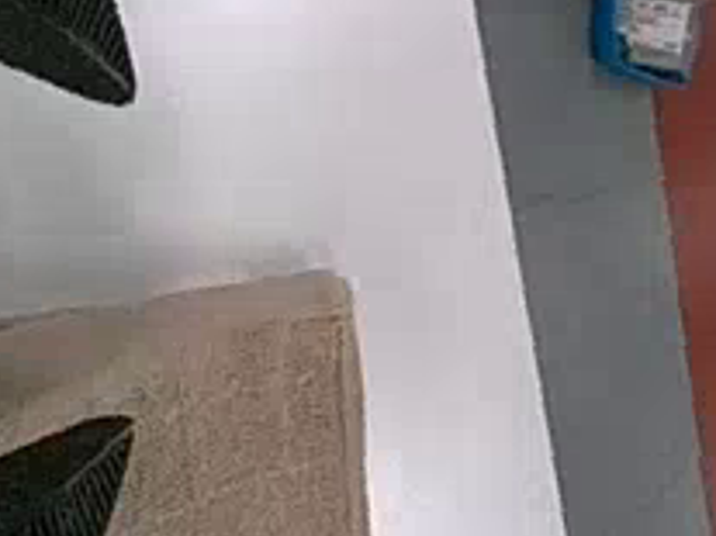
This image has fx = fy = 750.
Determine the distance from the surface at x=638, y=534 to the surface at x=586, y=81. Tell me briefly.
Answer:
About 115.5 centimetres, straight-line.
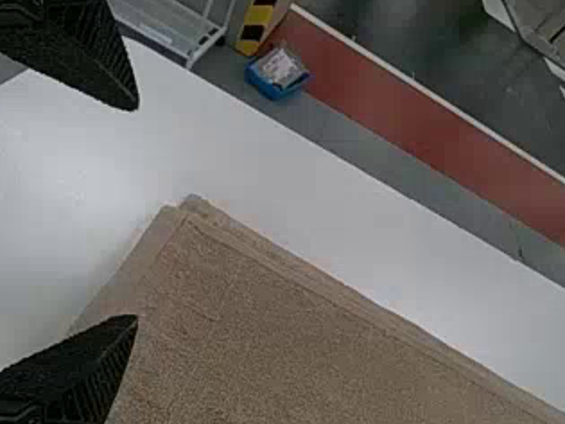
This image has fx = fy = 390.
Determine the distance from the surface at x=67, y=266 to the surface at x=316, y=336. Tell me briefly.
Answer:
About 17.3 centimetres, straight-line.
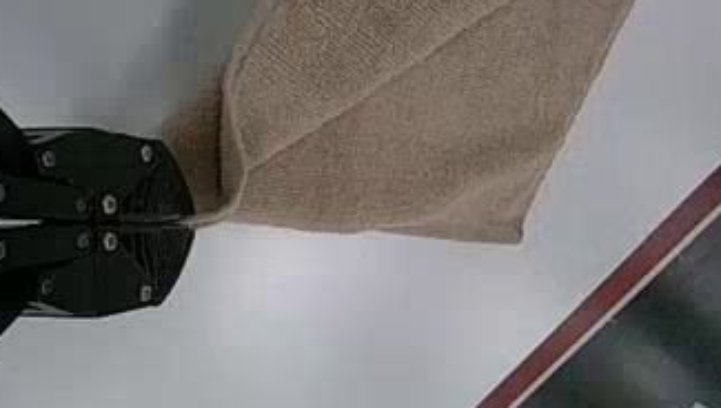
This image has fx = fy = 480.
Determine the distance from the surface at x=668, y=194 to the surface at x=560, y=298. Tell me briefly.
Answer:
About 13.9 centimetres, straight-line.
